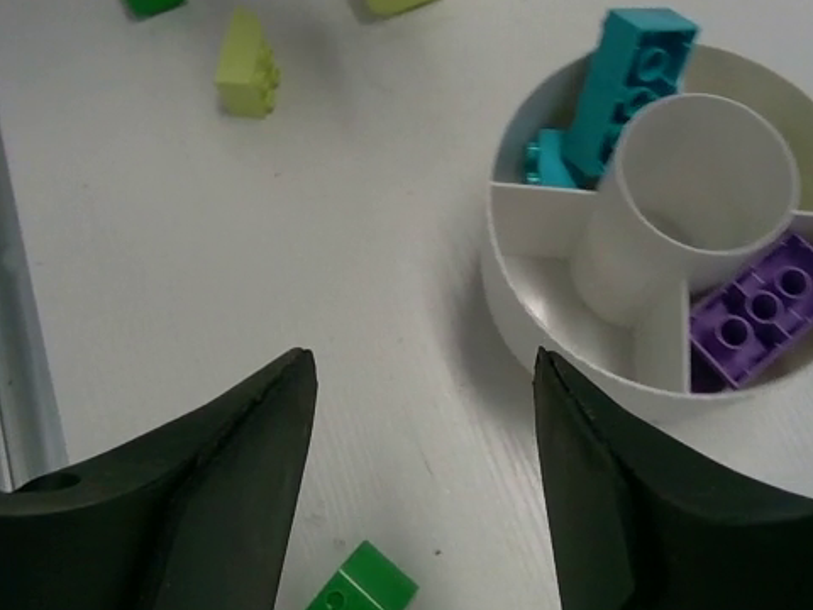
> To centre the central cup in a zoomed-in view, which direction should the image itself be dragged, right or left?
left
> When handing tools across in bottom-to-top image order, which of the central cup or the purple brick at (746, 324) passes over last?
the central cup
